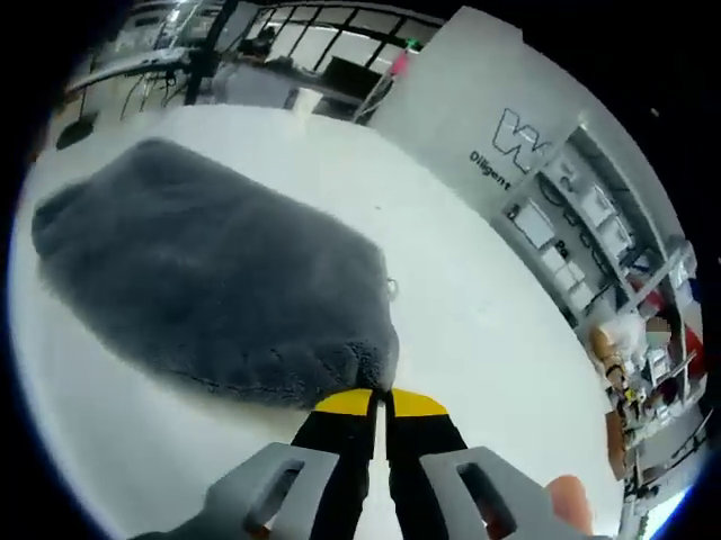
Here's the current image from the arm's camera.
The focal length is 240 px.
The point at x=439, y=156 appears at a camera distance of 2.25 m.
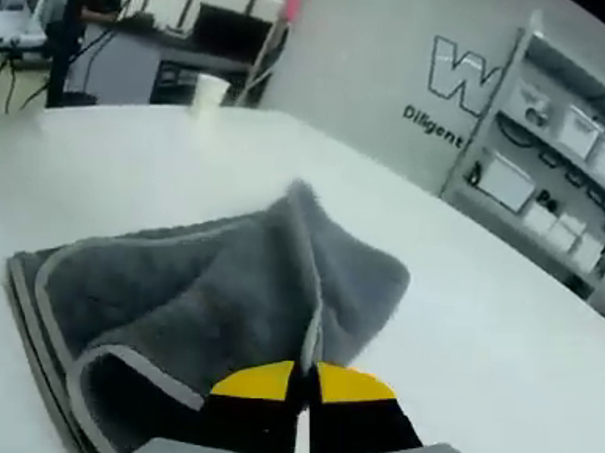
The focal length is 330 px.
The point at x=288, y=80 appears at a camera distance of 2.63 m.
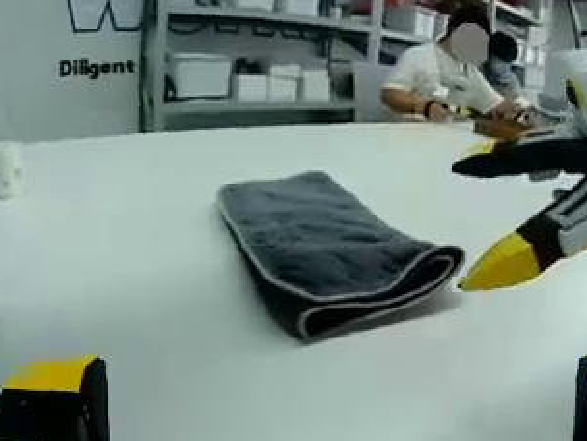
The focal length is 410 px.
The point at x=427, y=74 appears at a camera distance of 1.73 m.
